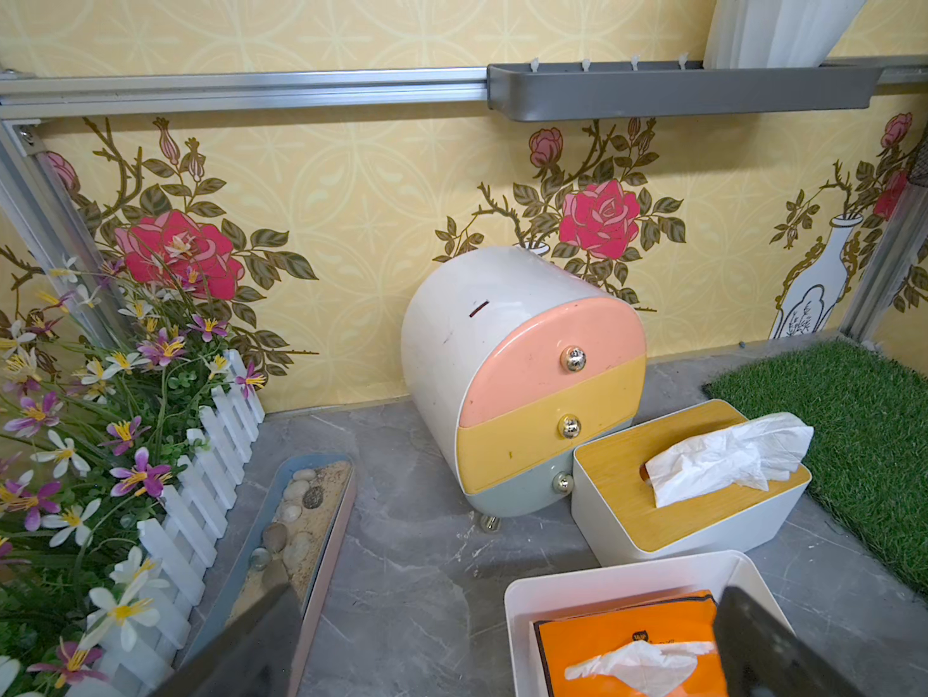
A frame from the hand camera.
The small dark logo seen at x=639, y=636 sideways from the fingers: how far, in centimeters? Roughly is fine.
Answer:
right: 10 cm
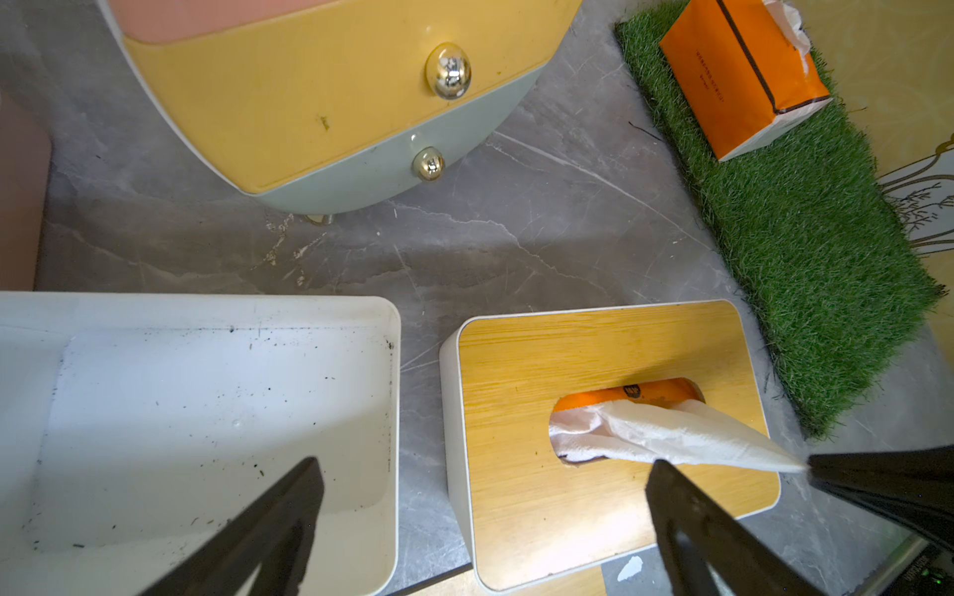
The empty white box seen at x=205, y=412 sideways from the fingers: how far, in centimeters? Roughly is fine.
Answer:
left: 18 cm
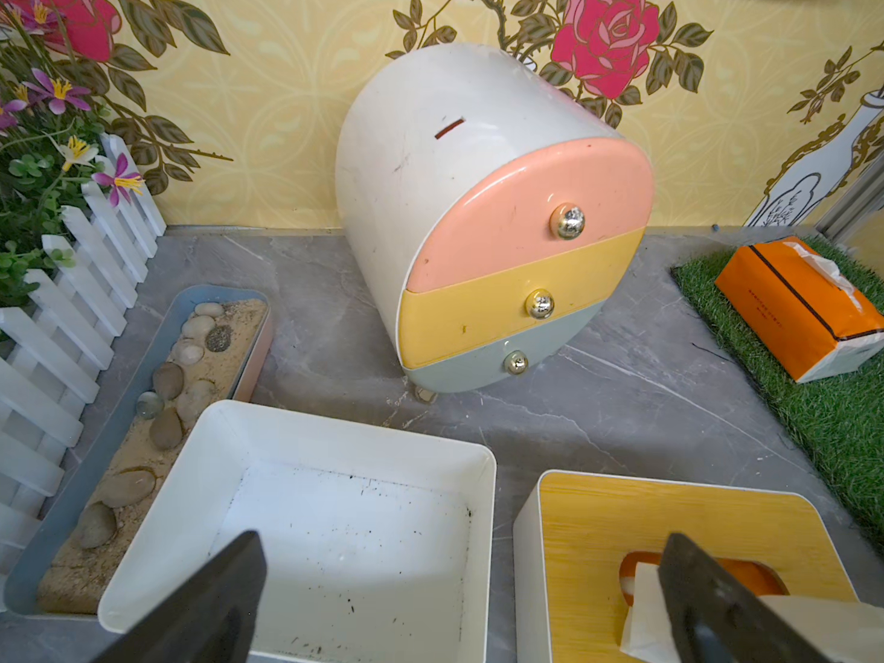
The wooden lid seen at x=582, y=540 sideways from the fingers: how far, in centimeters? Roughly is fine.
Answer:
right: 8 cm
